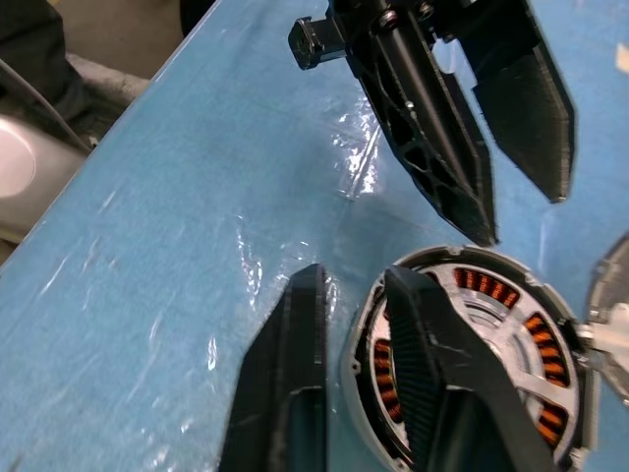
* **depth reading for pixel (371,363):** 127 millimeters
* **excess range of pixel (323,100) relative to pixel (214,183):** 30 millimeters
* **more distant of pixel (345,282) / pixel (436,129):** pixel (345,282)
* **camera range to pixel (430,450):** 66 millimeters
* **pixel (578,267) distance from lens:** 198 millimeters
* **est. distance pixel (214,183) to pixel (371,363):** 119 millimeters
